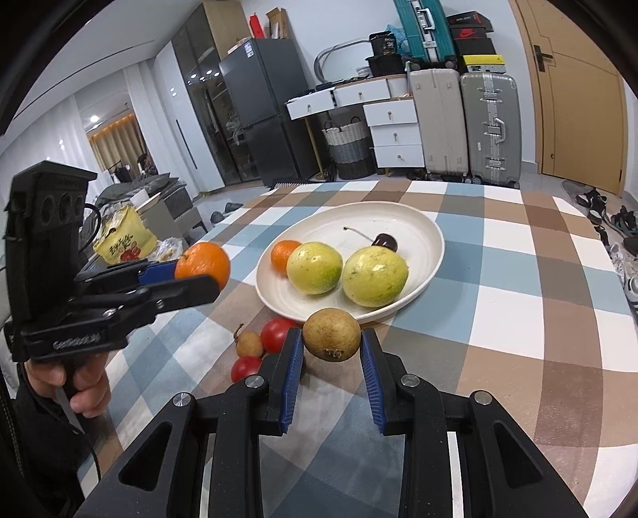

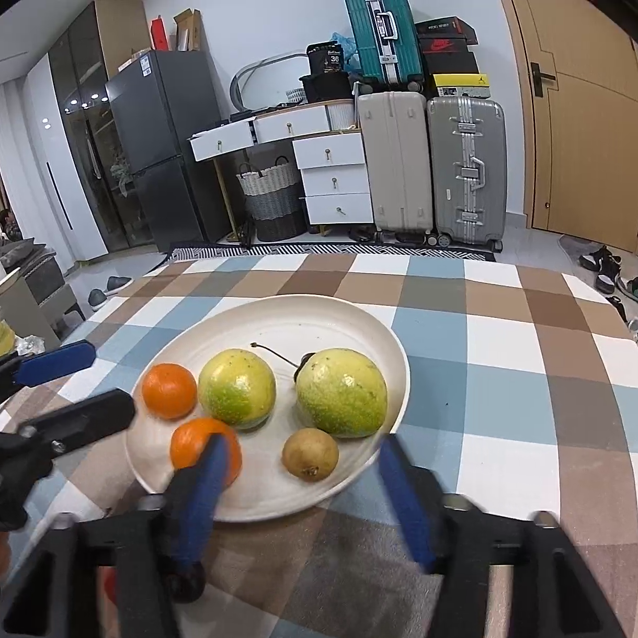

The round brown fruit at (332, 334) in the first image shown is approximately 2.9 cm in width.
